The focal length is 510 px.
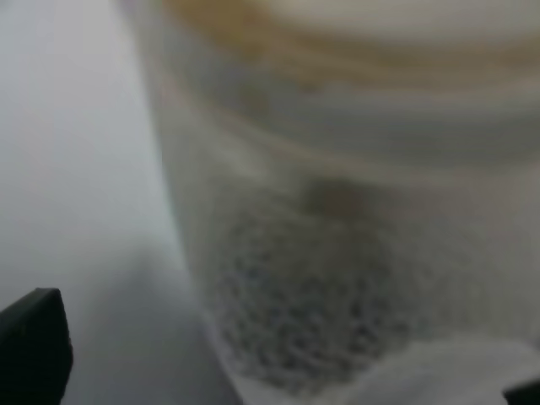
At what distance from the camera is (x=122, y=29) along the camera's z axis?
171mm

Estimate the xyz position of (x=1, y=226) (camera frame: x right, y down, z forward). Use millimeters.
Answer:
(-69, 6, 133)

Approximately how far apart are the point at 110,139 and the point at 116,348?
0.196ft

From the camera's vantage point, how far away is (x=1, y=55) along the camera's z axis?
6.39 inches

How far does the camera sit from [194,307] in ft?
0.415

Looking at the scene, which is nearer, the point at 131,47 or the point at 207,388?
the point at 207,388

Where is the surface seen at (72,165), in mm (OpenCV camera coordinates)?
(-55, -10, 143)

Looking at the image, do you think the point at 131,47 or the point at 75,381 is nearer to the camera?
the point at 75,381

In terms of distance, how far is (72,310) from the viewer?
0.123 meters

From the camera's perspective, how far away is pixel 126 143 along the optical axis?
147mm

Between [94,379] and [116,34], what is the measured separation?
4.30 inches

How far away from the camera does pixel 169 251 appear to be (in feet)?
0.435

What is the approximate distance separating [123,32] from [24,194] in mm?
65

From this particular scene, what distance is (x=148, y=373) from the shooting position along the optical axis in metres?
0.118

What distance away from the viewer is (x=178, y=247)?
13.3 centimetres

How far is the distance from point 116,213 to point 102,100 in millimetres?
39

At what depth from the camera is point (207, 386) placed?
11.7cm

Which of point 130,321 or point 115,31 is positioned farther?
point 115,31

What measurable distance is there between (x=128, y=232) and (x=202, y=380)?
0.042 m

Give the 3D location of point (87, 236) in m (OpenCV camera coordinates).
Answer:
(-0.047, 0.009, 0.133)
